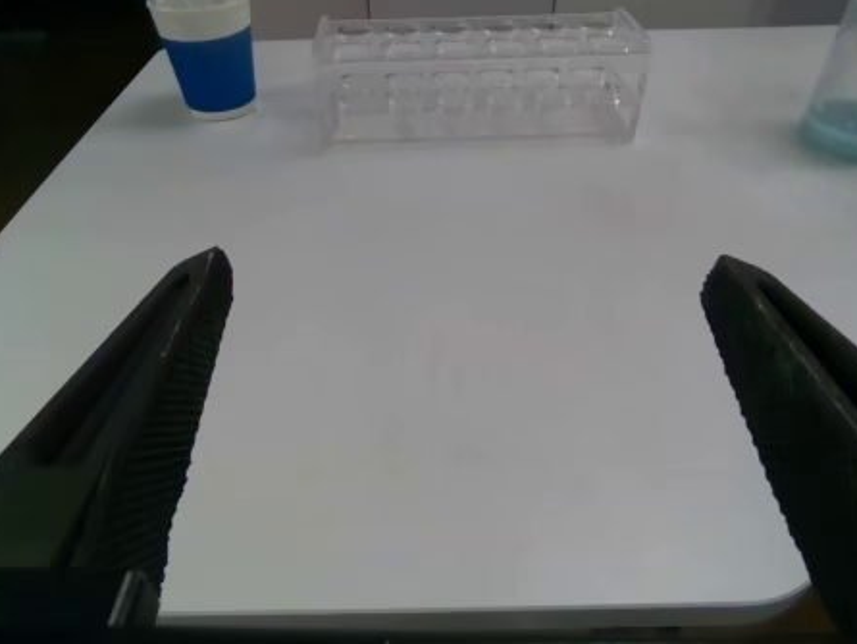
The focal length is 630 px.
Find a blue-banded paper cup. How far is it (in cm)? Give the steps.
Position in the image: (208, 29)
Opposite edges: (169, 53), (252, 48)
Span in the image = sqrt((252 - 169)**2 + (53 - 48)**2) = 83 px
Actual span ~ 6.3 cm
Depth = focal length * actual span / span in the image = 630 * 6.3 / 83 = 47.8 cm
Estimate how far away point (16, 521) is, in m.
0.07
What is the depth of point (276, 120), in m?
0.51
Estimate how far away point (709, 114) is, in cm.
50.0
